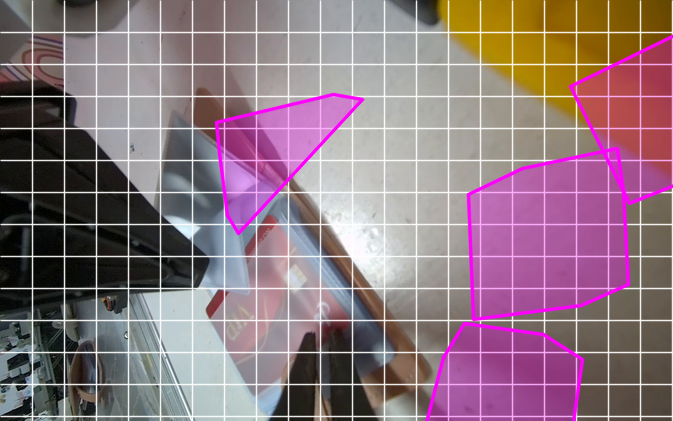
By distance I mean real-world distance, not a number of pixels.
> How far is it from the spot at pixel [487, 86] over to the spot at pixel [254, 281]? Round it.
11 cm.
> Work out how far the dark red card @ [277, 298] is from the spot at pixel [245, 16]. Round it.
12 cm.
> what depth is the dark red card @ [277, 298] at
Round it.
11 cm.
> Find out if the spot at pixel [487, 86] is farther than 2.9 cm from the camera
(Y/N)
Y.
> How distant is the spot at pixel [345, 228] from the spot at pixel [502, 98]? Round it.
6 cm.
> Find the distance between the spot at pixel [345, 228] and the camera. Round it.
9 cm.
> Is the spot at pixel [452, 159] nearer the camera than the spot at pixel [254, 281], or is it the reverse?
The spot at pixel [452, 159].
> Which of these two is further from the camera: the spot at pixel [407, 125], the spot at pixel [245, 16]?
The spot at pixel [245, 16].
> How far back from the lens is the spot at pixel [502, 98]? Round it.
6 cm.
